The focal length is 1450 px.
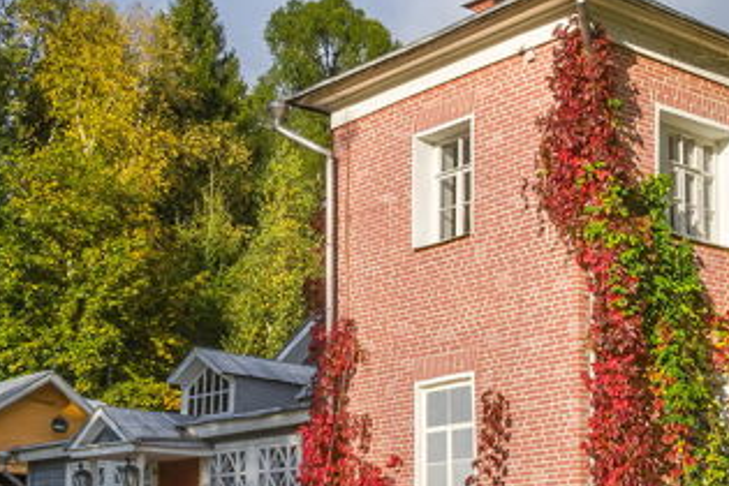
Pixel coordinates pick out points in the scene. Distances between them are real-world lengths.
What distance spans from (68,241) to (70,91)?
621 cm

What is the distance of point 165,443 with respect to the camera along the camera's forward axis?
70.5 ft

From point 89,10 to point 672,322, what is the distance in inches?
1254

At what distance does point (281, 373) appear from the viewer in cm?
2355

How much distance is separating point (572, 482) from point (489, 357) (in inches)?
70.5

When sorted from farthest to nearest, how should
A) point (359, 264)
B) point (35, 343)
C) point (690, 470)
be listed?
point (35, 343), point (359, 264), point (690, 470)

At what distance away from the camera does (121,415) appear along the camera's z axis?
22747 millimetres

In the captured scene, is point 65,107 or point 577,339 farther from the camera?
point 65,107

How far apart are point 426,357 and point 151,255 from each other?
921 inches

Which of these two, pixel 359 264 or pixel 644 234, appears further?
pixel 359 264

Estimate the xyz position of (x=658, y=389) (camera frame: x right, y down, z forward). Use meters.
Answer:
(2.97, 1.49, 14.56)

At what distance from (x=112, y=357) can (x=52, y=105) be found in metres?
8.91

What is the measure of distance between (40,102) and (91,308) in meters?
9.72

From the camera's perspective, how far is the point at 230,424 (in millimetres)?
20801

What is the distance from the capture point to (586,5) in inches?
589

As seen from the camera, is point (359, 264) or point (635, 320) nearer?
point (635, 320)

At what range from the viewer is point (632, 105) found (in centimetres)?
1545

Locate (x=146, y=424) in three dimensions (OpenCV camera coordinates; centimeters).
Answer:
(-334, 280, 2236)

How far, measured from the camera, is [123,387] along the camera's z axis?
3735 centimetres

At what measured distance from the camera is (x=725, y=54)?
53.4ft

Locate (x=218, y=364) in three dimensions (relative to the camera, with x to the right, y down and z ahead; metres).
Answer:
(-2.33, 1.94, 23.19)

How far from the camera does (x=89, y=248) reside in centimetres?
3742

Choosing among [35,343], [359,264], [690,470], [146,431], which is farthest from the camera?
[35,343]
